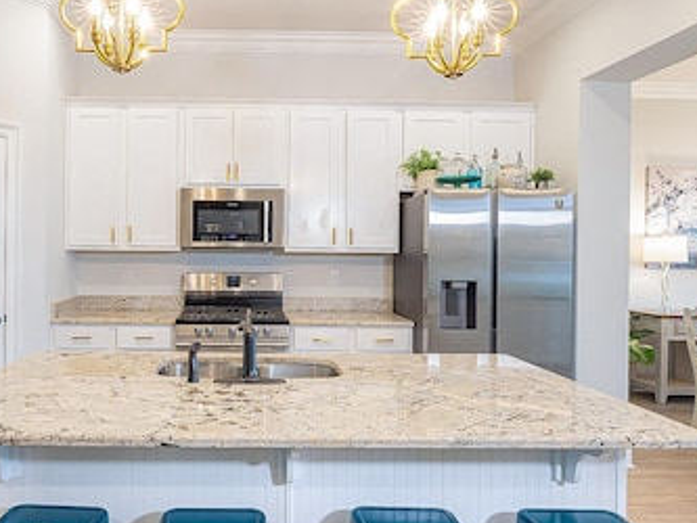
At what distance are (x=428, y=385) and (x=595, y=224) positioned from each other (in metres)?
2.56

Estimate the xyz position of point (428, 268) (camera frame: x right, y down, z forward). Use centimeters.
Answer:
(47, 5, 432)

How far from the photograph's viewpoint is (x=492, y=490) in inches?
83.1

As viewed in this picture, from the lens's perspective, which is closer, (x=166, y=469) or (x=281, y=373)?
(x=166, y=469)

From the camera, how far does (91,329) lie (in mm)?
4164

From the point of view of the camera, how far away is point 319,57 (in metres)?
5.12

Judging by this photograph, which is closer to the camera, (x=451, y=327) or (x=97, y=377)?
(x=97, y=377)

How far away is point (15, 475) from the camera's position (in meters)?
1.86

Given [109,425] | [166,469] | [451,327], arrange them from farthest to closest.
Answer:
1. [451,327]
2. [166,469]
3. [109,425]

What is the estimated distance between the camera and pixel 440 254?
4.32 meters

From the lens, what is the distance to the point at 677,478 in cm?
431

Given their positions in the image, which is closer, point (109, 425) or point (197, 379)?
point (109, 425)

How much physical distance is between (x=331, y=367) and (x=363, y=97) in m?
2.97

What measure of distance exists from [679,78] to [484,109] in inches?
98.5

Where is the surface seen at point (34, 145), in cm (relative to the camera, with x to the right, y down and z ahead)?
(-193, -72, 396)

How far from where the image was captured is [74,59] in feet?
15.6

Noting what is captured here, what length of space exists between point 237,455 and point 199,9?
11.3 feet

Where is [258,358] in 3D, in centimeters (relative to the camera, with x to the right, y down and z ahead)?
(-36, 39, 268)

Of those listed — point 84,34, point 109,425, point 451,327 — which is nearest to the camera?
point 109,425

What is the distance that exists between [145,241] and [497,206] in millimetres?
2297

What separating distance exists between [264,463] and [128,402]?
44 centimetres

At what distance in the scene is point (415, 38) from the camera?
5.13 meters

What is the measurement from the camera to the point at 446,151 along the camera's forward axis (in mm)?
4868
